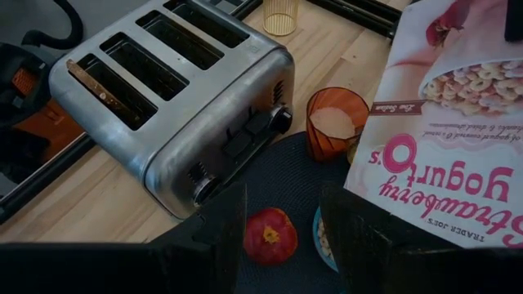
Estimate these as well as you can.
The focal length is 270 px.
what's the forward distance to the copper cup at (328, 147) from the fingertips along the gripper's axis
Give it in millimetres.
About 265 millimetres
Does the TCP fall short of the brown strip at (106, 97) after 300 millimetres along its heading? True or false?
False
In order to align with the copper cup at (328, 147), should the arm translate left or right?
Right
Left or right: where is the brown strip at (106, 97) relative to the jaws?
Left
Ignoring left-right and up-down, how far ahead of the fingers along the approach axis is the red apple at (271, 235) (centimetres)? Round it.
About 18 centimetres
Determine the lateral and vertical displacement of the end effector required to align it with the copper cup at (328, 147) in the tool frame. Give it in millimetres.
Right: 82 millimetres and down: 72 millimetres
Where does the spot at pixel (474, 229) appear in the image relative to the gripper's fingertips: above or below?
Below
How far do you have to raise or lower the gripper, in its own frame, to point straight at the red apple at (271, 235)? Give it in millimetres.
Down: 161 millimetres
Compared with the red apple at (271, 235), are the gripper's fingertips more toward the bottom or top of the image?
Top
